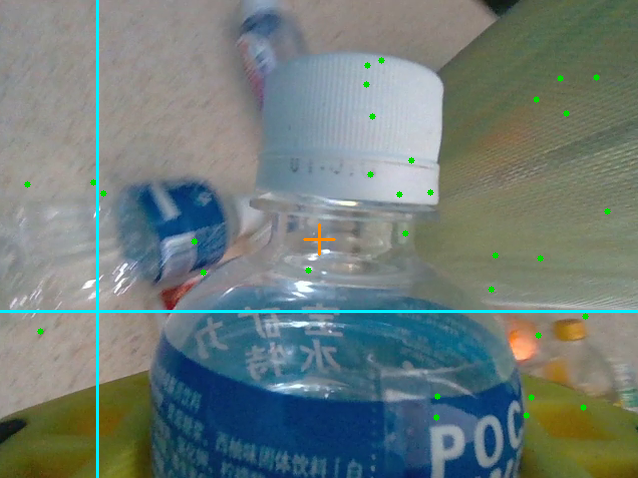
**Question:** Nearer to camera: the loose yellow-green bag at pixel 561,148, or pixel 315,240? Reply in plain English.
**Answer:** In this photo, of the loose yellow-green bag at pixel 561,148 and pixel 315,240, the one closer to the camera is pixel 315,240.

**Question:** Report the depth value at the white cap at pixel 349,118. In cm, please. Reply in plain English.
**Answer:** The white cap at pixel 349,118 has a depth from the camera of 6.8 cm.

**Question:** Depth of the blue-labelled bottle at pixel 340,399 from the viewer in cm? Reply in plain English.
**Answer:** The range from the camera to the blue-labelled bottle at pixel 340,399 is 5.3 cm.

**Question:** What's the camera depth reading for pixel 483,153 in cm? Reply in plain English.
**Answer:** Pixel 483,153 has a depth from the camera of 26.6 cm.

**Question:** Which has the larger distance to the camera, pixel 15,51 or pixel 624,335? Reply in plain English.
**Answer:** Of pixel 15,51 and pixel 624,335, the one sitting further away is pixel 624,335.

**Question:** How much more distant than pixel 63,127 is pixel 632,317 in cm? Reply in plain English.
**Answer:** The extra depth of pixel 632,317 over pixel 63,127 is 29.2 cm.

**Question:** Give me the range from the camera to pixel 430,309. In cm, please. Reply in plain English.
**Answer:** The distance between the lens and pixel 430,309 is 6.8 cm.

